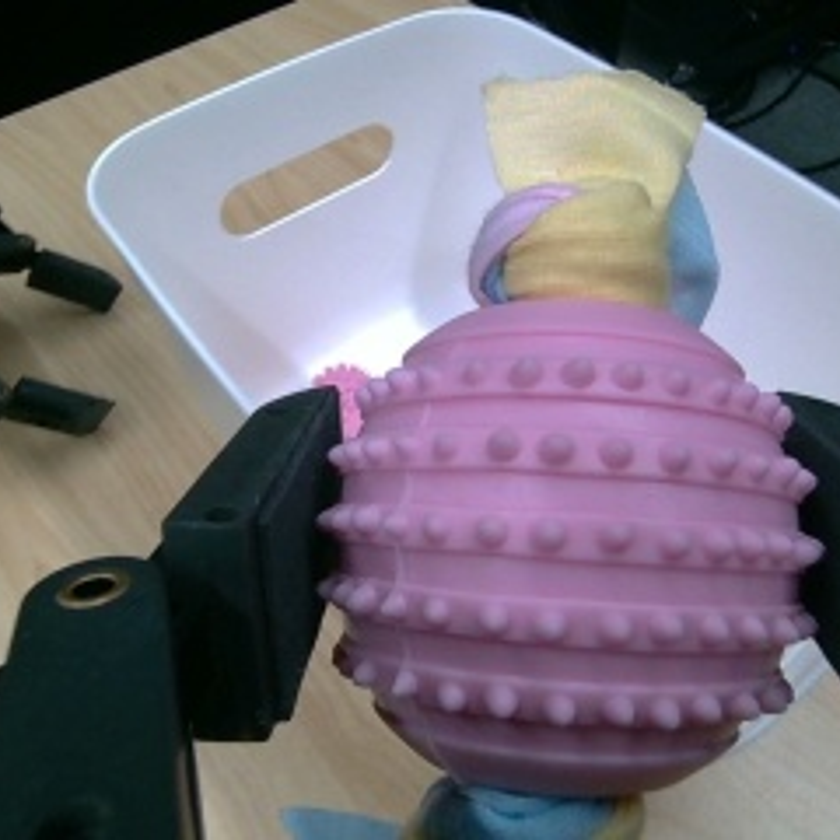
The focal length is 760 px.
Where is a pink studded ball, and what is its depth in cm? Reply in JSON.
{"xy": [561, 516], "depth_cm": 6.7}
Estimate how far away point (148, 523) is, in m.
0.33
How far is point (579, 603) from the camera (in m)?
0.07
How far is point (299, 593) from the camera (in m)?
0.08
